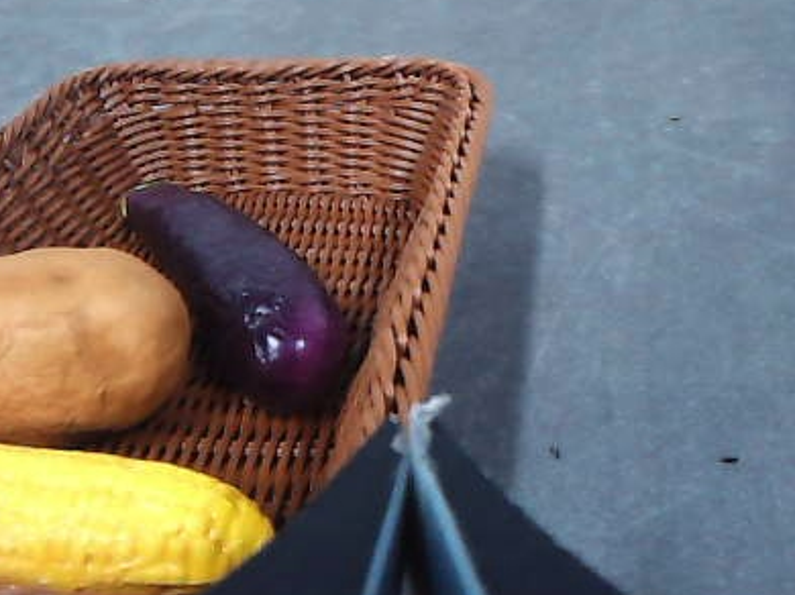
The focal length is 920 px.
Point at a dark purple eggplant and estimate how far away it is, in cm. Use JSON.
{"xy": [245, 294], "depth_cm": 28.0}
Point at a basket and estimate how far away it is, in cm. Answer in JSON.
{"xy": [427, 210], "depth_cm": 30.2}
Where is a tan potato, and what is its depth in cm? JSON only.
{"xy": [29, 347], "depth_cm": 24.9}
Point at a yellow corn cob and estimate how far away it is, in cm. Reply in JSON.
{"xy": [9, 510], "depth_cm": 21.7}
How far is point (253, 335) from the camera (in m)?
0.271
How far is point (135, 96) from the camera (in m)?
0.412
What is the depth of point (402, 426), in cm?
12.4
